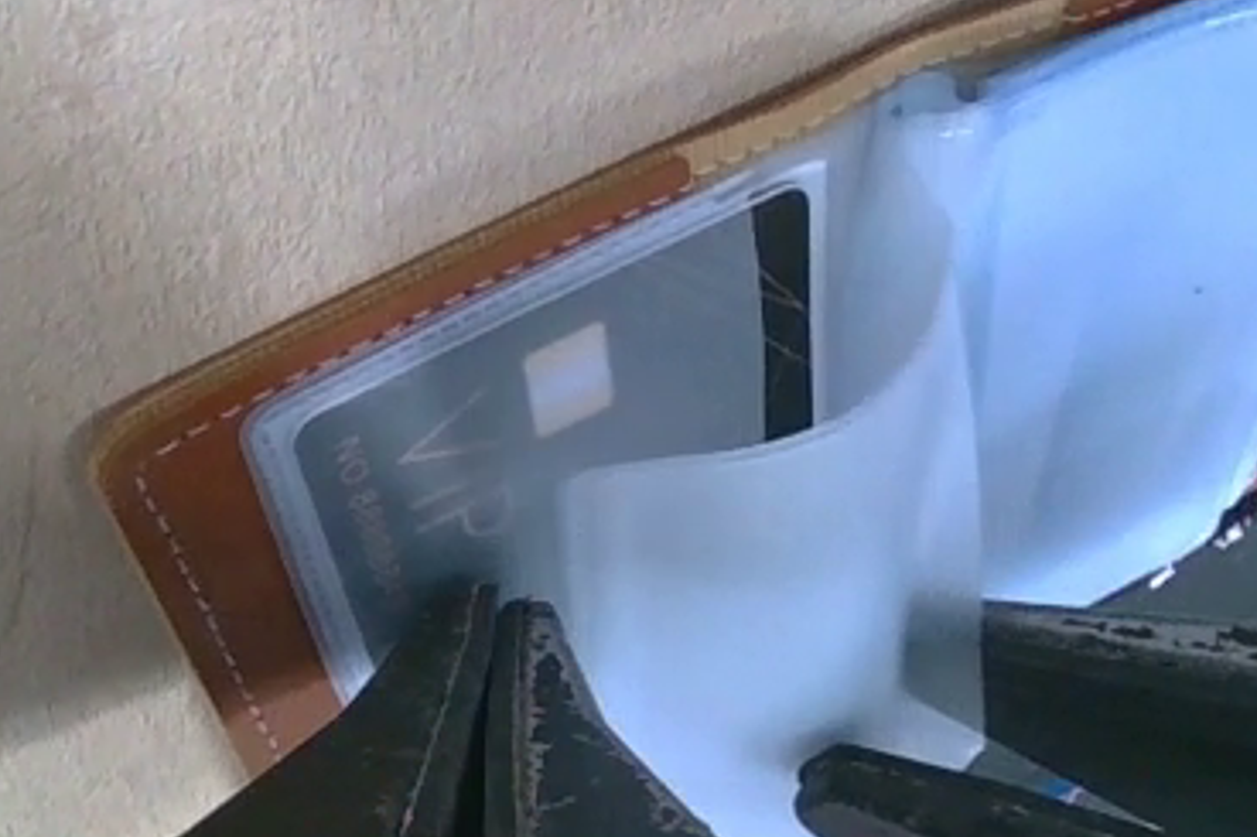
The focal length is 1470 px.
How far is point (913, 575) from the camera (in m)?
0.16
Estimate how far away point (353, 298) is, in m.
0.12
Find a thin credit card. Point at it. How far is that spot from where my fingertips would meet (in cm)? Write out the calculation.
Where the fingertips would meet: at (493, 624), depth ~ 14.8 cm
Thin credit card: at (654, 367), depth ~ 14.3 cm
Forward = object depth - fingertip depth = 14.3 - 14.8 = -0.5 cm
Right of the fingertips ~ 1.6 cm
Down from the fingertips ~ -2.6 cm
Distance = sqrt(forward**2 + right**2 + down**2) = sqrt((-0.5)**2 + 1.6**2 + (-2.6)**2) = 3.1 cm
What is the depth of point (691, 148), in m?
0.13
